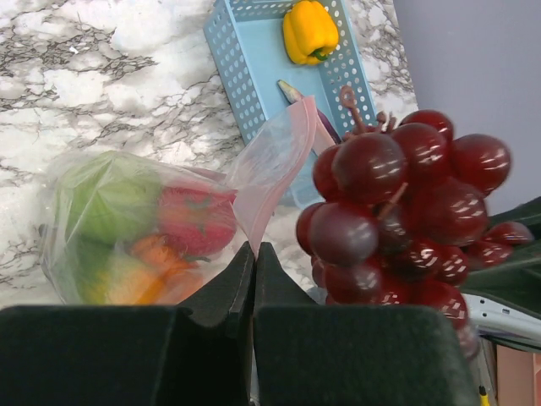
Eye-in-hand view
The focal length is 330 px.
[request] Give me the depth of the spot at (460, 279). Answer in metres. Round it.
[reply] 0.13 metres
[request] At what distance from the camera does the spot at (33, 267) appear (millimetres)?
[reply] 338 millimetres
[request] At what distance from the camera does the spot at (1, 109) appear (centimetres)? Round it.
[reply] 33 centimetres
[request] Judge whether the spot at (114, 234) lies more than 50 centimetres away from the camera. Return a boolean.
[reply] False
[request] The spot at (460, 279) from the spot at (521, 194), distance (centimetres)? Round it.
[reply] 70 centimetres
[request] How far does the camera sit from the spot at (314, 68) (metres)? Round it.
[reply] 0.56 metres
